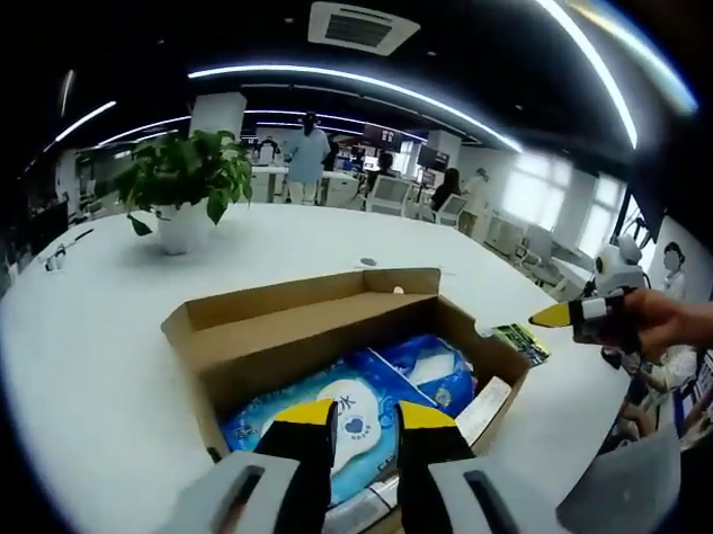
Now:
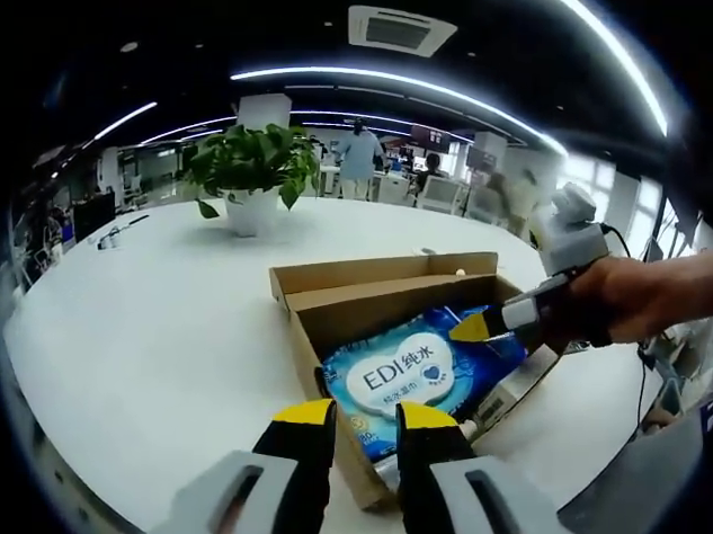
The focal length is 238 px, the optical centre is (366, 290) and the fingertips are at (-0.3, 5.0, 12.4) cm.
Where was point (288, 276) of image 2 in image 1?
[202, 310]
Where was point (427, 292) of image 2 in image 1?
[349, 328]
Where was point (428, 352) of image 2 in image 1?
[349, 401]
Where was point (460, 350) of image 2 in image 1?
[387, 397]
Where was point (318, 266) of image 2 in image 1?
[235, 294]
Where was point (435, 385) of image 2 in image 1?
[358, 440]
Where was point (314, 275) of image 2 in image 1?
[231, 305]
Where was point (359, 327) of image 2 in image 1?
[274, 373]
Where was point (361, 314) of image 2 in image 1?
[272, 360]
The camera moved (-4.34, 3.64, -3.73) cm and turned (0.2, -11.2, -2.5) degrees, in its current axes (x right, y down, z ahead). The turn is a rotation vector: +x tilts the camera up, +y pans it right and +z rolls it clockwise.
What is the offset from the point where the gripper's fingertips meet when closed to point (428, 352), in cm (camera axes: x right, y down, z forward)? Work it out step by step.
Match in image 1: (349, 401)
Lens distortion: too large to triangulate
Depth by eye ~ 23.5 cm
Right of the camera ~ 6.5 cm
Down from the camera ~ 6.4 cm
From the fingertips = (right, down, depth) - fingertips = (6.5, 6.4, 23.5) - (-0.3, 5.0, 12.4) = (6.8, 1.4, 11.1) cm
Between the fingers? no
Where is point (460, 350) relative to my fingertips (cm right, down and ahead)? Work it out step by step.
Match in image 1: (387, 397)
Lens distortion: small
Without the rotation = (387, 397) rotated by (-0.2, 11.2, 2.5) degrees = (430, 404)
Shift in y = 404 - 350 = 54 px
Pixels from centre = 404 - 290 = 114 px
Depth = (focal length * move down - pixels from centre * move ahead) / shift = (238 * 3.64 - 114 * (-3.73)) / 54 = (866.32 - (-425.22)) / 54 = 1291.54 / 54 = 23.9 cm
Right of the camera ~ 10.2 cm
Down from the camera ~ 6.6 cm
From the fingertips = (right, down, depth) - fingertips = (10.2, 6.6, 23.9) - (-0.3, 5.0, 12.4) = (10.5, 1.6, 11.5) cm
Between the fingers? no
